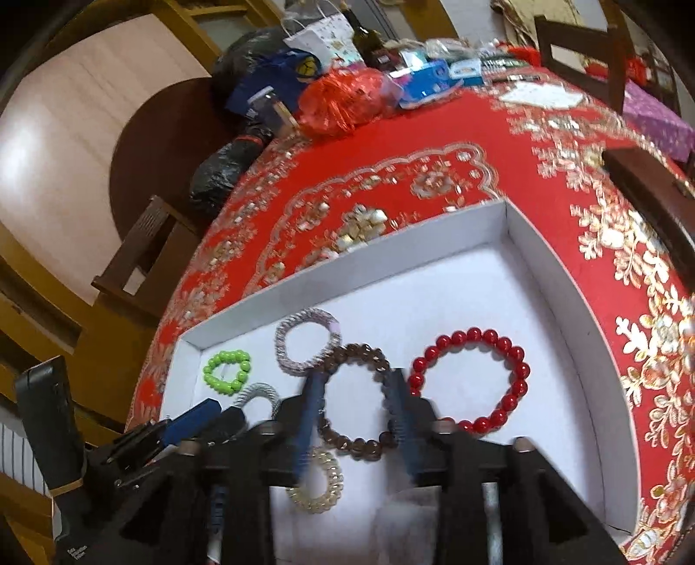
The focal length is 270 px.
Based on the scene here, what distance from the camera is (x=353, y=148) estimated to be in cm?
38.5

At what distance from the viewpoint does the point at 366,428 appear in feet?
0.48

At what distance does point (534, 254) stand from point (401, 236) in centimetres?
8.9

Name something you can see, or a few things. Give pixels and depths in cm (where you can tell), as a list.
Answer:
- dark wallet (652, 191)
- red bead bracelet (471, 380)
- clear coil hair tie (317, 483)
- green bead bracelet (228, 372)
- dark brown bead bracelet (356, 400)
- white shallow box (348, 265): 19.4 cm

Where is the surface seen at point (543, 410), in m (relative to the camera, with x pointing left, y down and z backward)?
(-0.100, 0.052, -0.104)

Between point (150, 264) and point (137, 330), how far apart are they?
0.23 meters

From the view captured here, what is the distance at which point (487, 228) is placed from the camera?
16.3cm

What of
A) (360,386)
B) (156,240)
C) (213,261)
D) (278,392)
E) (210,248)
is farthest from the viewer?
(156,240)

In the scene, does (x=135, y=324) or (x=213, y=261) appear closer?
(x=213, y=261)

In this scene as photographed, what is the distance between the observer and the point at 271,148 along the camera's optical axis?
2.116 ft

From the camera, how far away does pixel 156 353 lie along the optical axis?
0.36 m

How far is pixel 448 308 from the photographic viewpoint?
6.40 inches

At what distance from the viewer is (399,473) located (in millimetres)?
123

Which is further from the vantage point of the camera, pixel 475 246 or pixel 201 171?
pixel 201 171

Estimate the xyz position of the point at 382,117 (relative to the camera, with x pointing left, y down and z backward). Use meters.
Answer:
(-0.065, -0.377, -0.427)

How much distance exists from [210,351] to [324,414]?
0.17 m

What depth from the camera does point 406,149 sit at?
30.6 centimetres

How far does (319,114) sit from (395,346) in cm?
51.3
